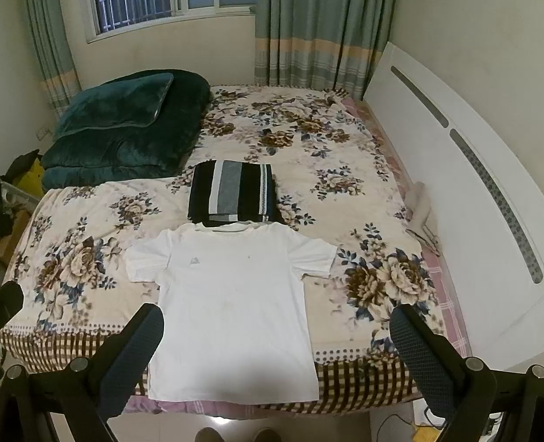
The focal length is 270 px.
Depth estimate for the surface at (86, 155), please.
508 mm
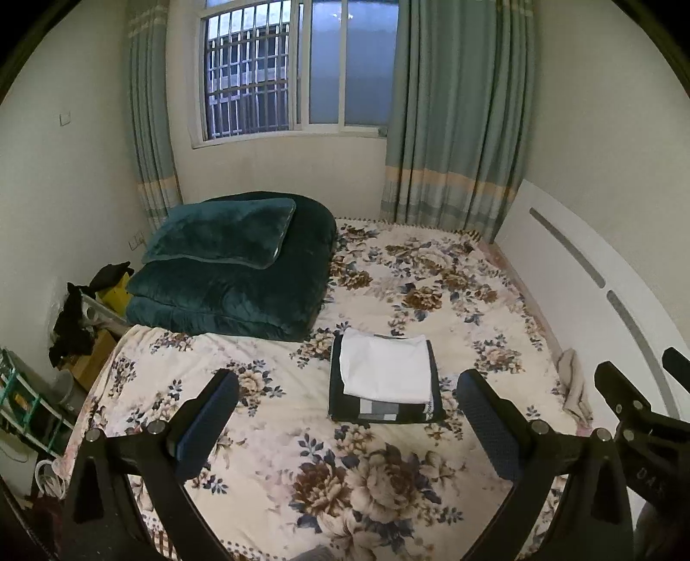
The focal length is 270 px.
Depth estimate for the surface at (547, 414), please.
640 mm
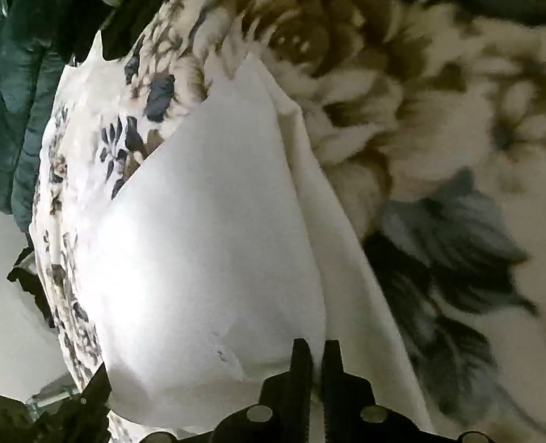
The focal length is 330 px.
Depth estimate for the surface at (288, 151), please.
146 mm
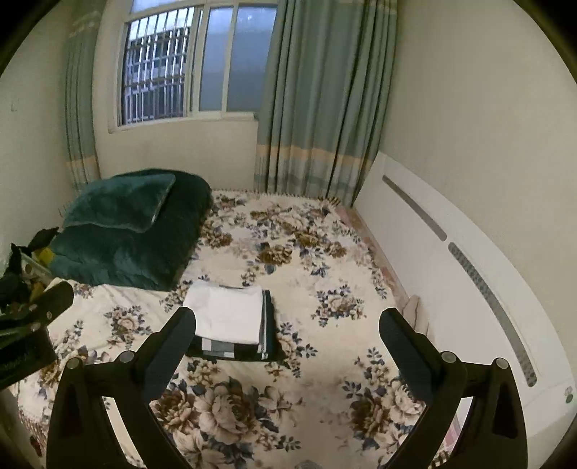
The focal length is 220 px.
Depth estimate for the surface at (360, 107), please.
1319 mm
